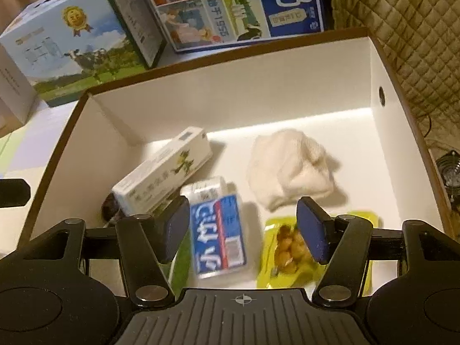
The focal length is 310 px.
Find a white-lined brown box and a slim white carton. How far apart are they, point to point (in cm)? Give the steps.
White-lined brown box: pixel (227, 90), depth ≈ 35.0 cm
Slim white carton: pixel (164, 173), depth ≈ 31.7 cm
Gap across the image ≈ 11.0 cm
Depth gap = 35.0 - 31.7 = 3.3 cm
Total distance = sqrt(gap across the image^2 + depth gap^2) = sqrt(11.0^2 + 3.3^2) = 11.5 cm
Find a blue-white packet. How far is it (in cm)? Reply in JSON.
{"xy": [219, 232], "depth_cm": 27.9}
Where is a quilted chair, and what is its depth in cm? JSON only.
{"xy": [419, 6], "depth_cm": 47.2}
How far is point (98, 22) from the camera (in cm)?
44.3
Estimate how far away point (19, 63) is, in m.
0.50
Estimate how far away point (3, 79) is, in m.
0.53
